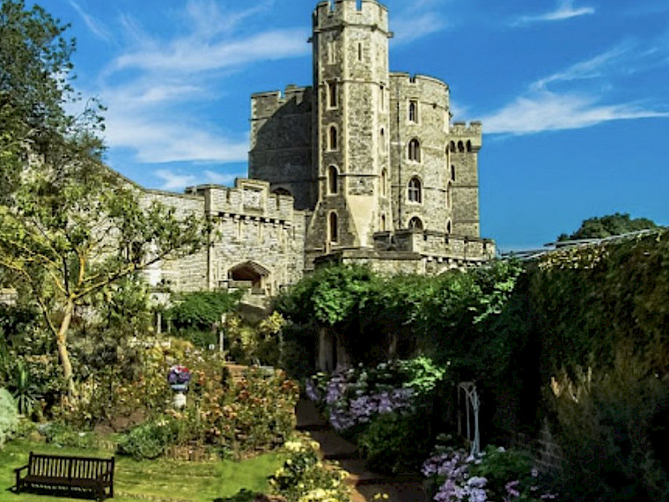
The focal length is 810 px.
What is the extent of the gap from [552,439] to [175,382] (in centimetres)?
711

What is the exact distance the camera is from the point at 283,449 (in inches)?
600

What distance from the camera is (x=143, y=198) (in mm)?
32468

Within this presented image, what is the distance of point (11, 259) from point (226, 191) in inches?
751

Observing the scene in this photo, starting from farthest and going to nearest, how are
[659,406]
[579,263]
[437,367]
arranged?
[437,367] > [579,263] > [659,406]

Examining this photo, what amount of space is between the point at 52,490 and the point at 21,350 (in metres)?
7.00

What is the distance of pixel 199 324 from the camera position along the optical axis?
29710mm

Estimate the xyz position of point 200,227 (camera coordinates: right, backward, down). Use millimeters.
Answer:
(-3310, -19827, -575)

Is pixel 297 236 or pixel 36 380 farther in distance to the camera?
pixel 297 236

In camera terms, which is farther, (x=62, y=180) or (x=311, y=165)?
(x=311, y=165)

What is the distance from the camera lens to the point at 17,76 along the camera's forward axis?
26.6m

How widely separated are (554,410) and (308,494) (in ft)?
11.1

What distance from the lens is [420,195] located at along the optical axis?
47.0m

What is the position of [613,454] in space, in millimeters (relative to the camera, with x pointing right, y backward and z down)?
(2561, -7559, 1861)

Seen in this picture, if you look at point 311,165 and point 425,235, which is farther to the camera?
point 311,165

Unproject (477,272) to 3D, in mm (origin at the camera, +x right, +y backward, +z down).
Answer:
(2262, -12939, 341)

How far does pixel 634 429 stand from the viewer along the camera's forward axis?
7.65m

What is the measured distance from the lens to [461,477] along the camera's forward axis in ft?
35.8

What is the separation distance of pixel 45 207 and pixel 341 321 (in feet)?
24.4

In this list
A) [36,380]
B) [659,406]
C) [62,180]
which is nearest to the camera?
[659,406]

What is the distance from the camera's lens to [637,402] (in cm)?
798

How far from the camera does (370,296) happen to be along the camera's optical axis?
19.0m

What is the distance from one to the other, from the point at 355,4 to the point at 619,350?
116 feet
